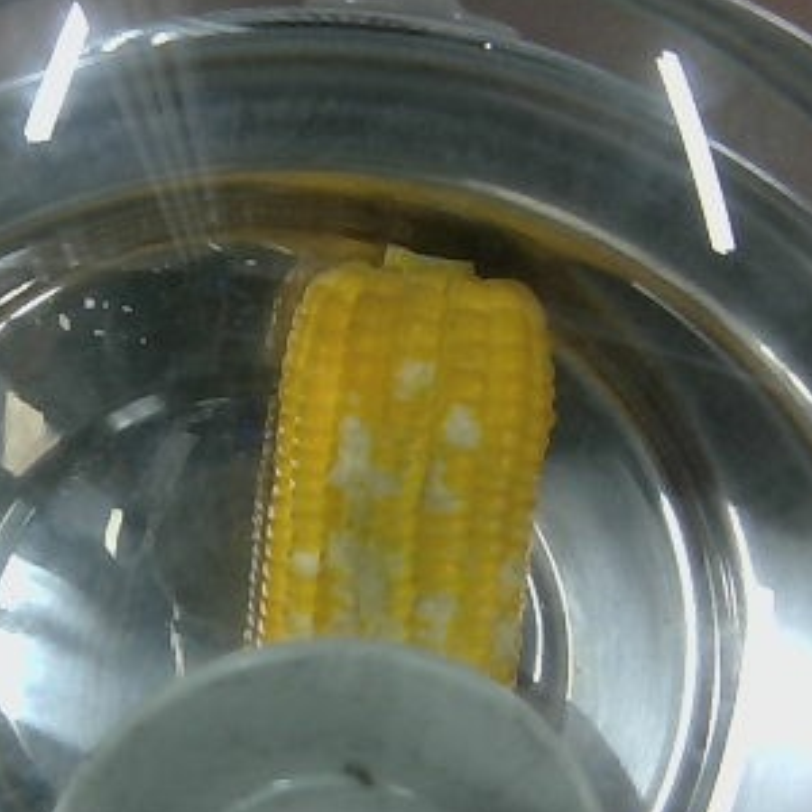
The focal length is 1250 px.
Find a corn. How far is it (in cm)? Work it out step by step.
Pixel: (420, 372)
Endpoints: (274, 440), (537, 477)
Apparent size = √((537 - 274)² + (477 - 440)²) = 266 px
Real size ≈ 4.8 cm
Distance from the camera = focal length × real size / apparent size = 1250 × 4.8 / 266 = 22.6 cm
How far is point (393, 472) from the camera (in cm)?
22.1
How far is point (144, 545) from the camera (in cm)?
25.6
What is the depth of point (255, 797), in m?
0.148
